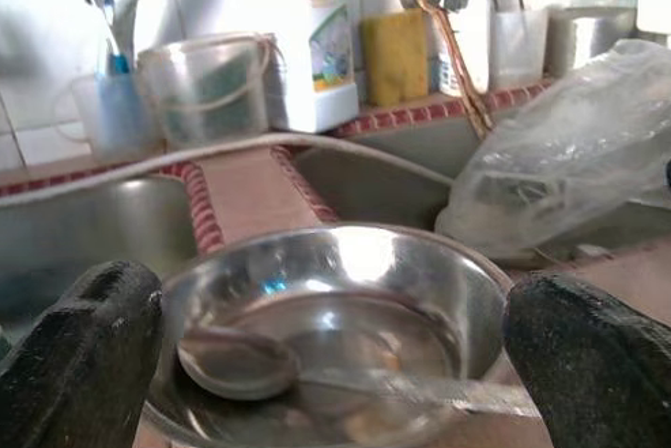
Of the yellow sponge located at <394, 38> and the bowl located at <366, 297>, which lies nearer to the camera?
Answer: Should be the bowl.
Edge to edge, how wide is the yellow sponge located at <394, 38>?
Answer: Maybe 0.068m.
